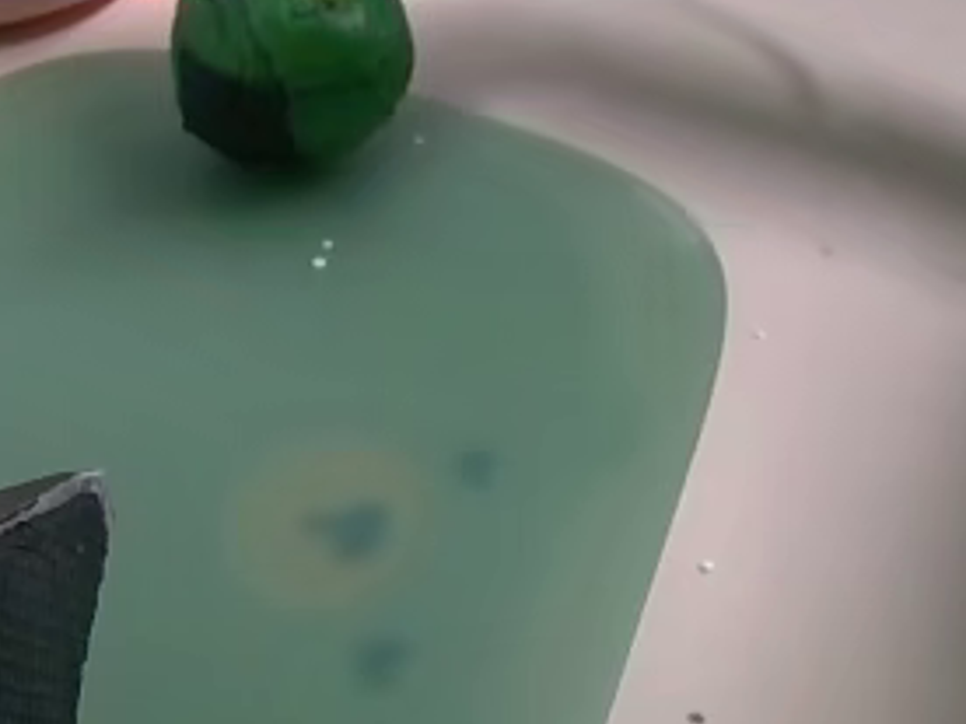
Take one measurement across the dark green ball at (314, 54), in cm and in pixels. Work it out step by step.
Actual span ≈ 5.5 cm
Edges: (173, 54), (411, 54)
Span in pixels = 411 - 173 = 238 px
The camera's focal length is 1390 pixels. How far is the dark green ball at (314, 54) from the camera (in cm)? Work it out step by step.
Depth = focal length · actual span / span in pixels = 1390 · 5.5 / 238 = 32.1 cm
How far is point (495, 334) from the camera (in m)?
0.311
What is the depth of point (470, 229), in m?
0.339
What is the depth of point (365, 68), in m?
0.321
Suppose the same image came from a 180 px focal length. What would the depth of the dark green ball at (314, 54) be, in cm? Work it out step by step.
Depth = focal length · actual span / span in pixels = 180 · 5.5 / 238 = 4.2 cm
